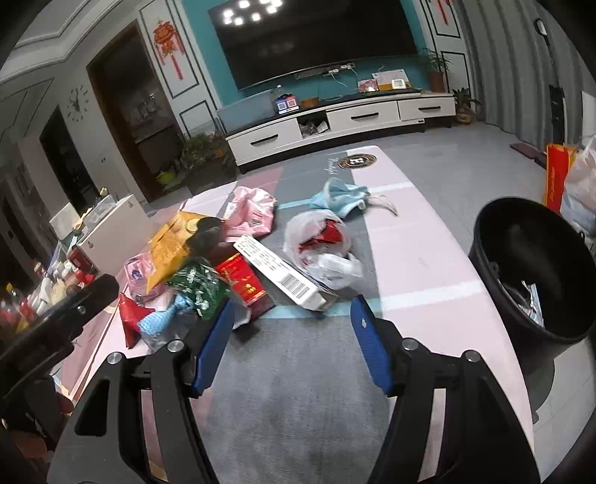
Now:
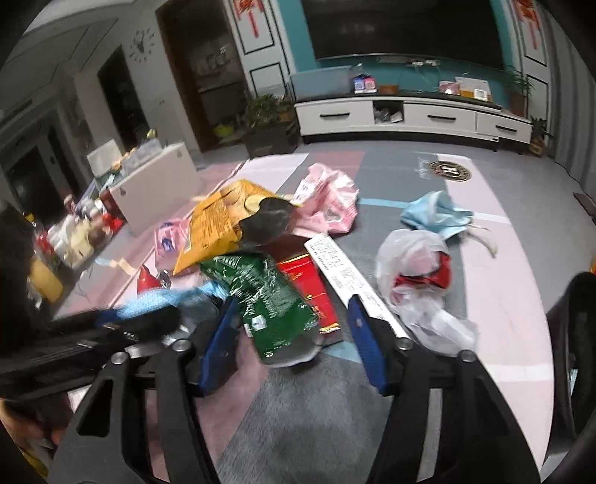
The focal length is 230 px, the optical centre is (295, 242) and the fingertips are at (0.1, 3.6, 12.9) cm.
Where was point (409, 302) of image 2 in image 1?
[312, 262]
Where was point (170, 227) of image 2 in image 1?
[136, 261]
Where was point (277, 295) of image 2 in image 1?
[214, 283]
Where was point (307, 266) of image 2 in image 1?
[240, 261]
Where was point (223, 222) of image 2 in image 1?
[174, 244]
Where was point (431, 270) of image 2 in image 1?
[318, 232]
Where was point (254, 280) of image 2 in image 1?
[198, 278]
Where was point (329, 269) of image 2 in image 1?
[251, 256]
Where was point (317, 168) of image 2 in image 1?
[238, 189]
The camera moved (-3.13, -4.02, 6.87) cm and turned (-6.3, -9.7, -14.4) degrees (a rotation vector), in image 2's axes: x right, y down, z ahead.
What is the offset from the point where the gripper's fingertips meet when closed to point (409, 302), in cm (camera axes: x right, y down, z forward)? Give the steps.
Match in image 1: (312, 262)
Lens distortion: too large to triangulate
Depth by eye ≈ 14.8 cm
Right of the camera ≈ 8.2 cm
Down from the camera ≈ 4.4 cm
Offset = (right, down, depth) − fingertips = (8.2, 4.4, 14.8) − (0.1, 3.6, 12.9) = (8.1, 0.8, 1.9) cm
Between the fingers? no
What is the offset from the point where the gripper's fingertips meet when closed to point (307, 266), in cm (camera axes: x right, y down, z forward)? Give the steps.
Match in image 1: (240, 261)
Lens distortion: small
Corrected for the turn = (240, 261) rotated by (6.3, 9.7, 14.4) degrees = (280, 227)
Shift in y = 227 − 266 = -39 px
Pixels from centre = 227 − 242 = -15 px
Depth = (focal length × move down − pixels from centre × move ahead) ÷ shift = (230 × (-4.02) − (-15) × 6.87) ÷ (-39) = (-924.6 − (-103.05)) ÷ (-39) = -821.55 ÷ (-39) = 21.1 cm
Right of the camera = (x − centre x) × depth ÷ focal length = (307 − 295) × 21.1 ÷ 230 = 1.1 cm
Down from the camera = (y − centre y) × depth ÷ focal length = (266 − 242) × 21.1 ÷ 230 = 2.2 cm
Offset = (right, down, depth) − fingertips = (1.1, 2.2, 21.1) − (0.1, 3.6, 12.9) = (1.0, -1.4, 8.2) cm
Between the fingers? no
